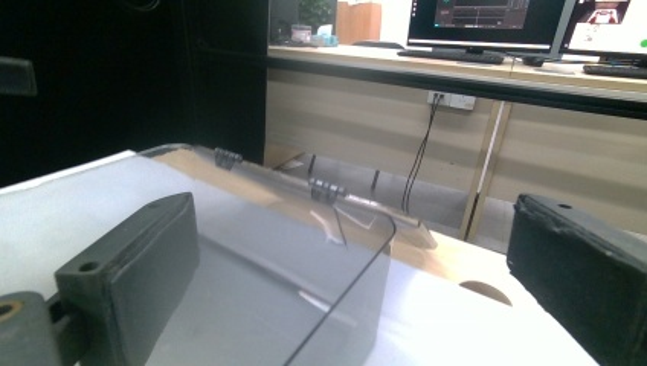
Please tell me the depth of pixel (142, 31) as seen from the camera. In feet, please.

~4.3 feet

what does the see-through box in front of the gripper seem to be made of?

it looks like it's made of clear plastic, maybe acrylic.

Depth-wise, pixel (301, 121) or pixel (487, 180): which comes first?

Pixel (487, 180)

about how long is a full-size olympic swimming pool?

50 metres

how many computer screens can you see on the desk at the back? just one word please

two

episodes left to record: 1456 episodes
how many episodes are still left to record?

there are 1456 episodes left to record.

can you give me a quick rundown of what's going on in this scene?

a dark gripper is open over a white surface, with a see-through hinged box between its fingers. behind it there's an office desk with computer screens and keyboards, and some black cables hang down from a socket below.

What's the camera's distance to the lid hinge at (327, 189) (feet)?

~0.8 feet

